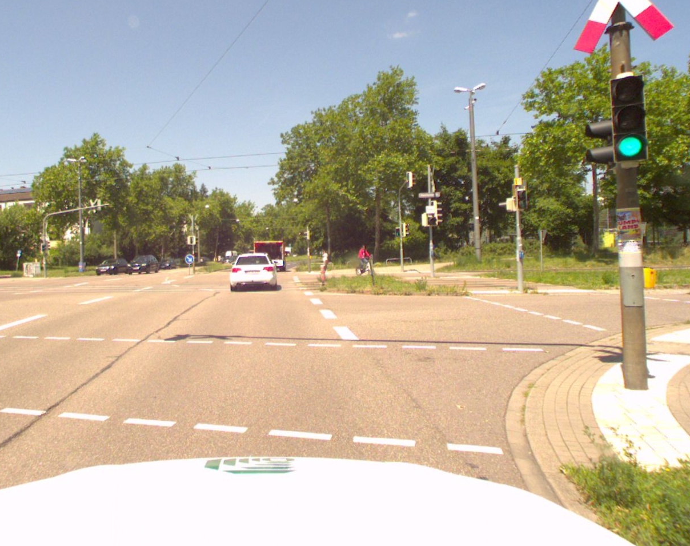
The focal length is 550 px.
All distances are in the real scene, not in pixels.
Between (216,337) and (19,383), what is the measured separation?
12.3 feet

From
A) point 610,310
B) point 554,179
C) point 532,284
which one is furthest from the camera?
point 554,179

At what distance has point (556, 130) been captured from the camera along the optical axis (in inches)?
1418

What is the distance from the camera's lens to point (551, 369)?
282 inches

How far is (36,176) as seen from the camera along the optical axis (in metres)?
50.9

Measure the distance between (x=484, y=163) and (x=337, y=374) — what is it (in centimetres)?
4161

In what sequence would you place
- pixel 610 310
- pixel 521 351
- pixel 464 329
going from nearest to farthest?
pixel 521 351, pixel 464 329, pixel 610 310

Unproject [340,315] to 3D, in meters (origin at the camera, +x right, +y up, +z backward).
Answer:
(-0.18, -0.90, -12.32)

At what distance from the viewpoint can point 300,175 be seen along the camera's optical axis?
5076 cm

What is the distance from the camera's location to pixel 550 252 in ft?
152

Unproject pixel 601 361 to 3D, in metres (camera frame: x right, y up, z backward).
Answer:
(3.04, -1.06, -7.58)

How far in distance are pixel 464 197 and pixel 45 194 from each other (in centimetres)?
4080

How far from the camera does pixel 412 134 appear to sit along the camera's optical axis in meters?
49.0

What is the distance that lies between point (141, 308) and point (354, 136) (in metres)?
30.5

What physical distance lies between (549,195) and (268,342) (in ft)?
143

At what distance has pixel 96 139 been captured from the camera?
5399 centimetres

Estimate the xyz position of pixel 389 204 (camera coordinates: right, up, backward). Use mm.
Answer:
(4281, 7052, -59672)

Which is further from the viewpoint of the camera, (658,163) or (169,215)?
(169,215)

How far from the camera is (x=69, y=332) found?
9.95 metres

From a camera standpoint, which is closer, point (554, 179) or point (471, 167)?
point (554, 179)

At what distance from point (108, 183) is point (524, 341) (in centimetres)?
5182

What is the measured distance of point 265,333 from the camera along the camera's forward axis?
9.80 metres

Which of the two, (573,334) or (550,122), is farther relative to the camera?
(550,122)
